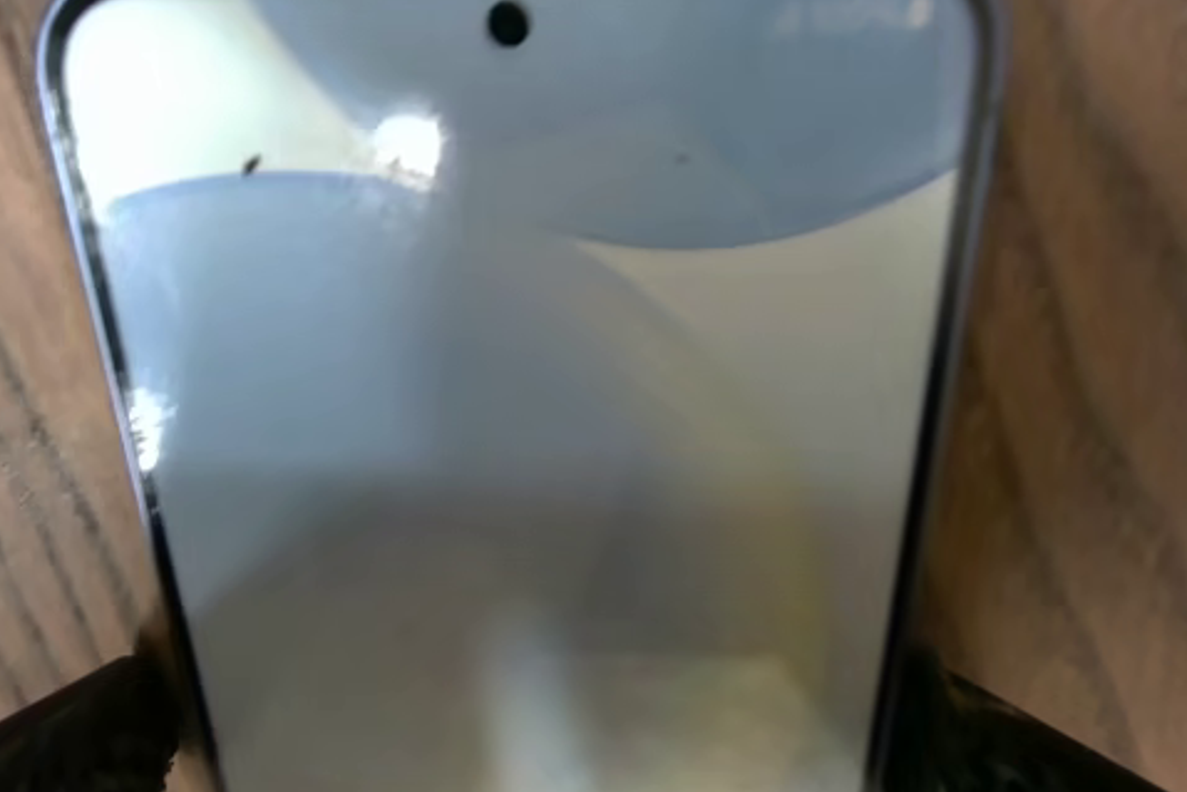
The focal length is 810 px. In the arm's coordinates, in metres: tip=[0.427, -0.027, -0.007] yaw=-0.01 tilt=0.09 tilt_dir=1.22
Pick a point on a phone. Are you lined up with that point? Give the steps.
Phone: at (522, 227)
Where the gripper would land: (530, 704)
Error right in the picture ~ -0.001 m
Error up in the picture ~ 0.056 m
Picture right, in the arm's axes = (cos(yaw), sin(yaw)) = (cos(-0.01), sin(-0.01)) = (1.000, -0.010)
Picture up, in the arm's axes = (-sin(yaw), cos(yaw)) = (0.010, 1.000)
Move = error right * picture right + error up * picture up = -0.001 * (1.000, -0.010) + 0.056 * (0.010, 1.000) = (0.000, 0.056) m
New position = tip + move = (0.427, -0.027) + (0.000, 0.056) = (0.427, 0.029) m
Length of the move = sqrt(0.000**2 + 0.056**2) = 0.056 m
Lined up (within 0.02 m)? 0.056 >= 0.02, so no
